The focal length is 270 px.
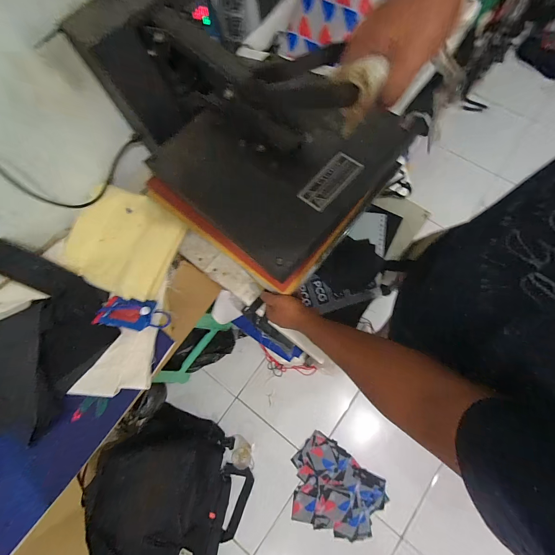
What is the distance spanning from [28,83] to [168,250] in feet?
1.26

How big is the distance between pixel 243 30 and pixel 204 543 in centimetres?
166.6

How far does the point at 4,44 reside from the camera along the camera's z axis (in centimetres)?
44.8

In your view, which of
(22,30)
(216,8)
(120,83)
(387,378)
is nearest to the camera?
(387,378)

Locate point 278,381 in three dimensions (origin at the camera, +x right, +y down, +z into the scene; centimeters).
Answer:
(0.6, 45.2, 118.1)

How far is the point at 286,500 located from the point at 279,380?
43.6cm

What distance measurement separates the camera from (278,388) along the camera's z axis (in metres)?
1.17

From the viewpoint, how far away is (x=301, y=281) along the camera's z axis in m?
0.52

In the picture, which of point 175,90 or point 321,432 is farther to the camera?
point 321,432

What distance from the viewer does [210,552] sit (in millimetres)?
1015

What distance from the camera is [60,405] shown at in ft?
2.19

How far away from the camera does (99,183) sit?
68.5 centimetres

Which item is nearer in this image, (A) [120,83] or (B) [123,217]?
(A) [120,83]

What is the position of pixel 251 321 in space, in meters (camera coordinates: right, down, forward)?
(-0.093, 0.158, 0.973)

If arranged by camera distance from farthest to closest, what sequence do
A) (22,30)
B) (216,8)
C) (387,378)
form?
(216,8) > (22,30) > (387,378)

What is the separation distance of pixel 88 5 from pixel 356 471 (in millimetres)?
1505

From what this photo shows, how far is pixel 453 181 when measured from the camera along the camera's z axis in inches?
55.48

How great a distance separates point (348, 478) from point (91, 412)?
0.93m

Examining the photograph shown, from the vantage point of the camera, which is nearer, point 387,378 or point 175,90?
point 387,378

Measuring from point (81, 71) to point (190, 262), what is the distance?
0.43m

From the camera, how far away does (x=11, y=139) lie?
526 millimetres

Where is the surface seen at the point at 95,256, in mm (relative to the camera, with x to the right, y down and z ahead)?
(-450, -51, 674)

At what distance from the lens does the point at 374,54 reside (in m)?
0.25
